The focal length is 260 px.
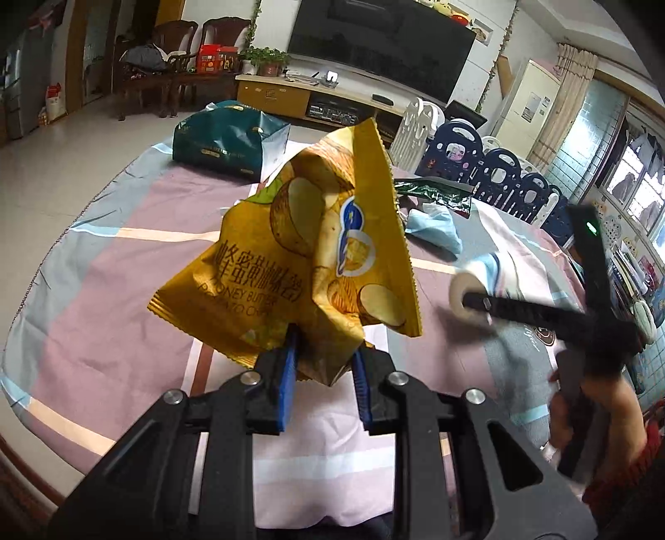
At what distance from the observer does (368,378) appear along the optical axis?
75 millimetres

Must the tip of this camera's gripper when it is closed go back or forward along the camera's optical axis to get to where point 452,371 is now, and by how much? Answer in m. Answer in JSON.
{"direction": "forward", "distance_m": 0.070}

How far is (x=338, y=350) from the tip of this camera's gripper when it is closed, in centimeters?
3.7

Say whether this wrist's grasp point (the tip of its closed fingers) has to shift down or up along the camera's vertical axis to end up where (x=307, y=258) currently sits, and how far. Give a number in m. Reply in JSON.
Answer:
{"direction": "up", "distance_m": 0.038}

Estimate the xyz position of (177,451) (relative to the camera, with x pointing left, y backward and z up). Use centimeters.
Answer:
(3.7, -4.5, -4.8)

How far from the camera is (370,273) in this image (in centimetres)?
10.3

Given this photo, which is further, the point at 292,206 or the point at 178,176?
the point at 178,176

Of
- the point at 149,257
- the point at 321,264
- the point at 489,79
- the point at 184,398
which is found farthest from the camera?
the point at 489,79

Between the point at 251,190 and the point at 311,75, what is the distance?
2.416 m

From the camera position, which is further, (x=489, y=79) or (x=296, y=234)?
(x=489, y=79)

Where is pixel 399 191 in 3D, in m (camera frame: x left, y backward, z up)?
(-0.114, -0.353, 0.111)

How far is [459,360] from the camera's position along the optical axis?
21.1 centimetres

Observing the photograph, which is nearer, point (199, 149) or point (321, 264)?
point (321, 264)

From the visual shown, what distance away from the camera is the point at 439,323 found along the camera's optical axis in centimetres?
23.7

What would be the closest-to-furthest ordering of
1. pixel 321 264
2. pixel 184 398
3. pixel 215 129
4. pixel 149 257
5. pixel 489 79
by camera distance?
pixel 184 398 → pixel 321 264 → pixel 149 257 → pixel 215 129 → pixel 489 79

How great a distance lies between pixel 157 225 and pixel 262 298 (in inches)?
8.06

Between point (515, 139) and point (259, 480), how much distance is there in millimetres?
3009

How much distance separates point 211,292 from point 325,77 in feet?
8.055

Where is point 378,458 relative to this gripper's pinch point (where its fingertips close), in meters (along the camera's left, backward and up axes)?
(-0.039, -0.006, -0.097)

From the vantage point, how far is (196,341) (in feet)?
0.545

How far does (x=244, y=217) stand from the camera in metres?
0.091

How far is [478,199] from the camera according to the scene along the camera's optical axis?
1478 millimetres

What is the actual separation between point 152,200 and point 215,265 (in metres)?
0.239

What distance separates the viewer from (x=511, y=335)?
9.89 inches

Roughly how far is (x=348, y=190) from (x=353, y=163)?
0.017 metres

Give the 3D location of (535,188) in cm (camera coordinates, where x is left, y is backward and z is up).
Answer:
(-155.0, -130.5, 57.4)

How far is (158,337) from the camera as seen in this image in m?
0.158
